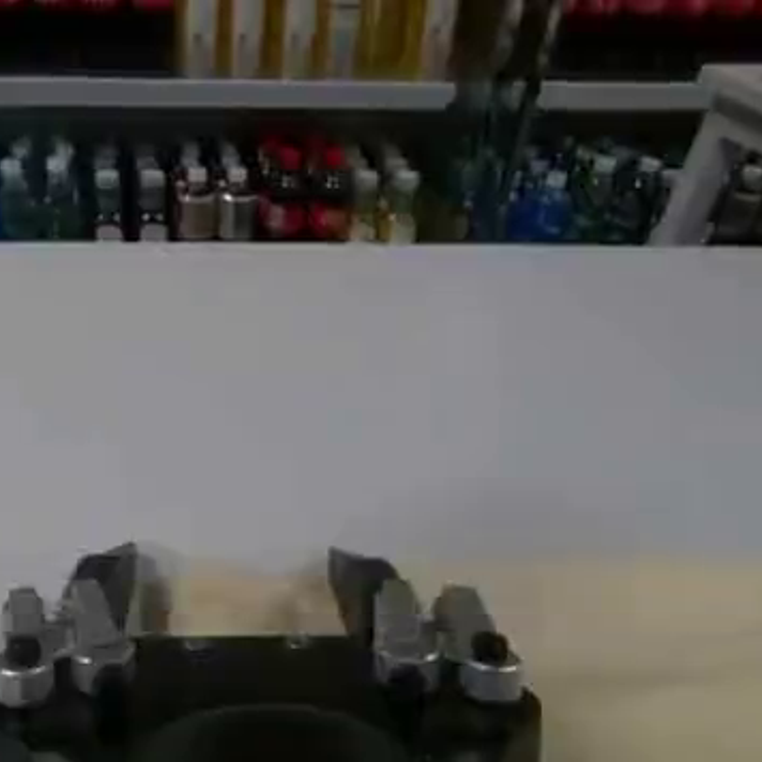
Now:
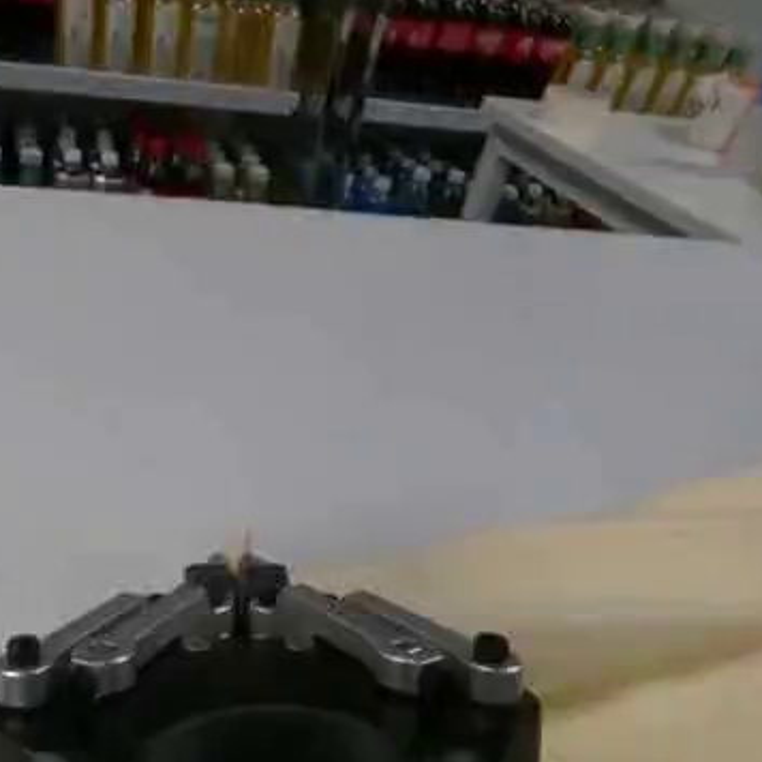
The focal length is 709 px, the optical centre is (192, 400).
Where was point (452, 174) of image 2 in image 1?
[644, 162]
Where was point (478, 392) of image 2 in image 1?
out of view
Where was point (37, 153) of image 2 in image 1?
[158, 174]
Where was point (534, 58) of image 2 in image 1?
[759, 11]
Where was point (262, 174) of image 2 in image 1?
[410, 179]
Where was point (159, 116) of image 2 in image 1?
[290, 122]
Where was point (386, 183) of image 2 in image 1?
[560, 178]
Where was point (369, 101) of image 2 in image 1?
[545, 85]
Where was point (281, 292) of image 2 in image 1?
[536, 388]
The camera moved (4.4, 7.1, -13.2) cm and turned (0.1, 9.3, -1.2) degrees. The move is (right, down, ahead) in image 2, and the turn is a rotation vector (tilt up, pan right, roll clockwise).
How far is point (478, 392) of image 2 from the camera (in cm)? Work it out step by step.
Match in image 1: out of view, so can't triangulate
Estimated depth: about 41.2 cm
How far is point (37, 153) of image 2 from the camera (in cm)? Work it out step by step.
Match in image 1: (158, 174)
Lens distortion: small
Without the rotation = (158, 174) rotated by (-0.1, -9.3, 1.2) degrees = (46, 169)
Parallax in y = 169 - 153 = 16 px
Pixels from centre = 169 - 400 = -231 px
Depth = (focal length * move down - pixels from centre * move ahead) / parallax = (709 * 7.1 - (-231) * (-13.2)) / 16 = (5033.9 - 3049.2) / 16 = 1984.7 / 16 = 124.0 cm
